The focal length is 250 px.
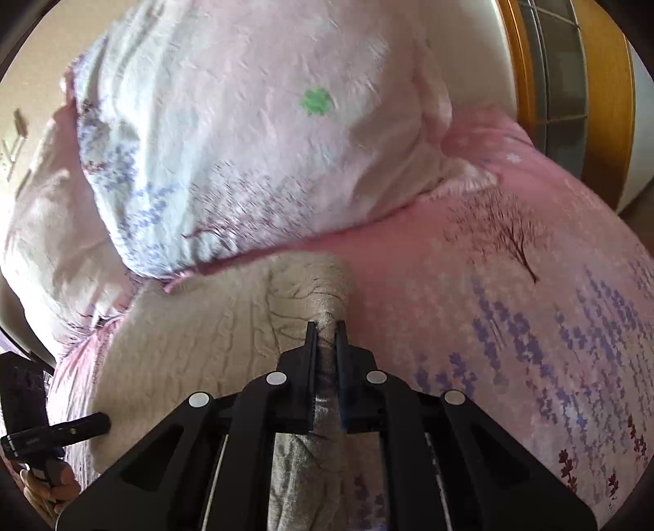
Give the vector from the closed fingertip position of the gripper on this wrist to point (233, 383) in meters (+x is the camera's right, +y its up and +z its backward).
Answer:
(-0.057, -0.034, -0.002)

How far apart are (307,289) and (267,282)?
0.037 meters

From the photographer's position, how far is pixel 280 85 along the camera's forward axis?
6.18 inches

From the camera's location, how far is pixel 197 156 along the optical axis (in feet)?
0.607

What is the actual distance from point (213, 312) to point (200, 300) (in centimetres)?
2.6

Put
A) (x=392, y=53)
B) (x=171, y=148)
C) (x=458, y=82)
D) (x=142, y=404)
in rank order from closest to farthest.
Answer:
1. (x=142, y=404)
2. (x=392, y=53)
3. (x=171, y=148)
4. (x=458, y=82)

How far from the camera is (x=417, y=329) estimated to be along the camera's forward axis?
16.4cm

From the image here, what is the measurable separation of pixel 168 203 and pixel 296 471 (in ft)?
0.807

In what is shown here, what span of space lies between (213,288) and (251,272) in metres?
0.039

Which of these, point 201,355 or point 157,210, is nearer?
point 201,355

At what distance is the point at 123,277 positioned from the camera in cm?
28.7

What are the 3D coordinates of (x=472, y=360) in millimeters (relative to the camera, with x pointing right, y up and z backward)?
(93, -60, -133)

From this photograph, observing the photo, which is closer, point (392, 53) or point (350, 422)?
point (350, 422)

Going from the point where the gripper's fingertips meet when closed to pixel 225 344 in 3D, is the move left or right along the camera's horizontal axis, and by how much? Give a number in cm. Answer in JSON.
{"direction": "left", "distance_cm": 6.8}

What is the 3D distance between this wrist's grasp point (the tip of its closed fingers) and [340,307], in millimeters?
22

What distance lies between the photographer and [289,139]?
180 mm

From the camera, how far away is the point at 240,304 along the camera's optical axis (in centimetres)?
17.3

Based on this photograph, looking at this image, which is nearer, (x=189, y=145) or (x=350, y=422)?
(x=350, y=422)

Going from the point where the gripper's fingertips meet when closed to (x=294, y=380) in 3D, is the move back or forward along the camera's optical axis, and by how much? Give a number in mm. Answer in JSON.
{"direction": "back", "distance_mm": 48}

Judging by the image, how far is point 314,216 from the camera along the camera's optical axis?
22.6 cm

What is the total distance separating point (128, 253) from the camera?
25.1cm

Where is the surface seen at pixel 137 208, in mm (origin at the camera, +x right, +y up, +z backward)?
(-212, 64, -219)

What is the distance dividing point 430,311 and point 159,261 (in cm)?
29.5

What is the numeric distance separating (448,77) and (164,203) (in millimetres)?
434

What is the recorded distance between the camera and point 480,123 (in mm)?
296

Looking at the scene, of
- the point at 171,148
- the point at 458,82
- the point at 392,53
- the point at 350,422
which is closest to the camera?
the point at 350,422

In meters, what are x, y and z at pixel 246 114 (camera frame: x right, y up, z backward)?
(-0.064, 0.121, -0.167)
